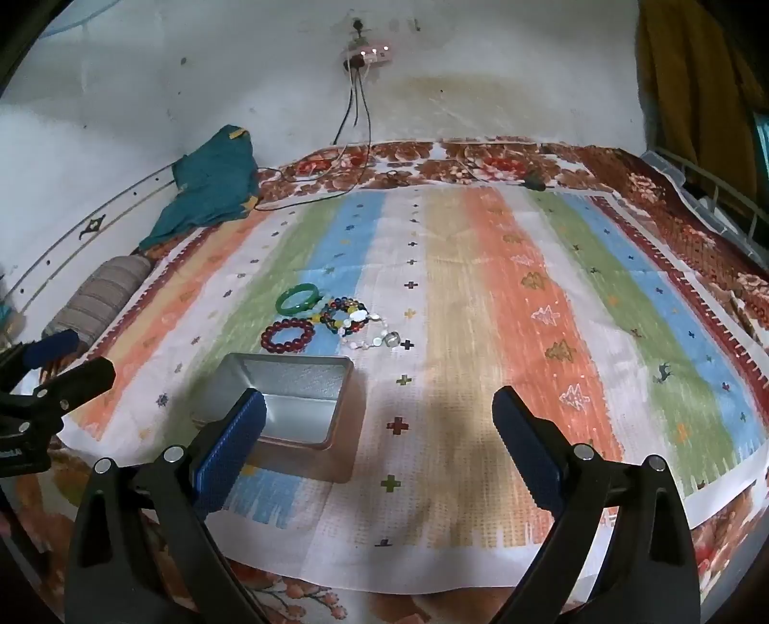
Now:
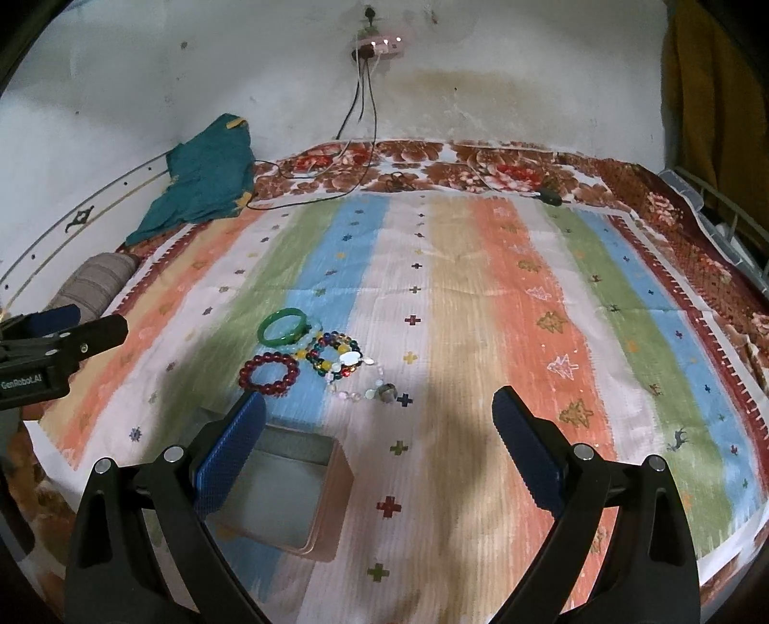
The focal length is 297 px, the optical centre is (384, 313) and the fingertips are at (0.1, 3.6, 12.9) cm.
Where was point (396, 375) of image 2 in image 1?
[399, 327]
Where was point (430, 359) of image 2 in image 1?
[428, 313]
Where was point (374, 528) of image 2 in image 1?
[385, 443]
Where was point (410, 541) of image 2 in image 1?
[419, 456]
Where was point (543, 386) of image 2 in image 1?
[529, 332]
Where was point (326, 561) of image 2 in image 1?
[343, 482]
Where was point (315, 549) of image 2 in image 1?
[333, 453]
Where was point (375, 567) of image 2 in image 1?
[388, 478]
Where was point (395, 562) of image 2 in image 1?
[406, 475]
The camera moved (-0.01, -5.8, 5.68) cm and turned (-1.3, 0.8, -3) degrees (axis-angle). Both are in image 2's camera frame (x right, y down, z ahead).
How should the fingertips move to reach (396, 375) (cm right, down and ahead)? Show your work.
Same point in image 1: (399, 327)
Lens distortion: small
Without the rotation = (399, 327) rotated by (1.3, -0.8, 3) degrees = (394, 321)
Shift in y = 321 − 375 = -54 px
Pixels from centre = 321 − 313 = 8 px
Depth = (focal length × move down − pixels from centre × move ahead) ÷ shift = (297 × (-5.8) − 8 × 5.68) ÷ (-54) = (-1722.6 − 45.44) ÷ (-54) = -1768.04 ÷ (-54) = 32.7 cm
Right of the camera = (x − centre x) × depth ÷ focal length = (396 − 384) × 32.7 ÷ 297 = 1.3 cm
Down from the camera = (y − centre y) × depth ÷ focal length = (375 − 313) × 32.7 ÷ 297 = 6.8 cm
Offset = (right, down, depth) − fingertips = (1.3, 6.8, 32.7) − (0.1, 3.6, 12.9) = (1.2, 3.2, 19.8) cm
Between the fingers? no
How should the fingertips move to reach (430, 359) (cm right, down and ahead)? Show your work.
Same point in image 1: (428, 313)
Lens distortion: small
Without the rotation = (428, 313) rotated by (1.3, -0.8, 3) degrees = (424, 308)
Shift in y = 308 − 359 = -51 px
Pixels from centre = 308 − 313 = -5 px
Depth = (focal length × move down − pixels from centre × move ahead) ÷ shift = (297 × (-5.8) − (-5) × 5.68) ÷ (-51) = (-1722.6 − (-28.4)) ÷ (-51) = -1694.2 ÷ (-51) = 33.2 cm
Right of the camera ≈ 5.3 cm
Down from the camera ≈ 5.1 cm
Offset = (right, down, depth) − fingertips = (5.3, 5.1, 33.2) − (0.1, 3.6, 12.9) = (5.2, 1.5, 20.3) cm
Between the fingers? no
